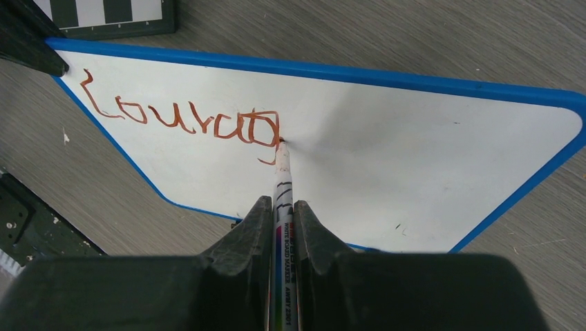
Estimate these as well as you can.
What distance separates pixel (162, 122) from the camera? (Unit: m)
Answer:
0.207 meters
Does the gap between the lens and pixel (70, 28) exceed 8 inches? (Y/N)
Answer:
Y
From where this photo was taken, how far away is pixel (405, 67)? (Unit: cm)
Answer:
29.5 centimeters
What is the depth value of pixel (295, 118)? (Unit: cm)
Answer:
17.1 centimeters
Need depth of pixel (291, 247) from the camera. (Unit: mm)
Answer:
113 millimeters
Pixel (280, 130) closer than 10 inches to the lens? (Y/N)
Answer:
Y
